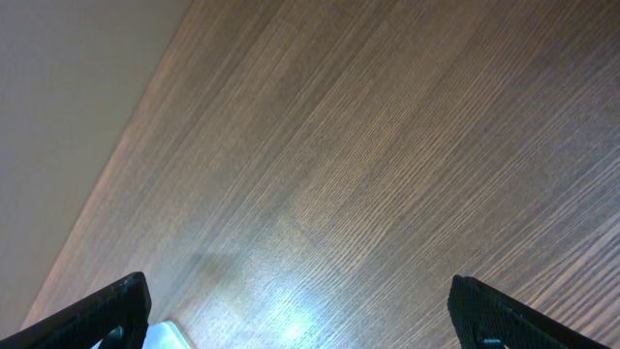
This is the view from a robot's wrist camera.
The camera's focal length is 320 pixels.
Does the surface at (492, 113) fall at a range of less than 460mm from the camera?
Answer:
yes
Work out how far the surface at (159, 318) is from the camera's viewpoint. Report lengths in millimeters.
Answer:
415
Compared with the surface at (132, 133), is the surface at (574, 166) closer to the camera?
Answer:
yes
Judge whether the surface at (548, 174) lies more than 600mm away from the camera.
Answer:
no
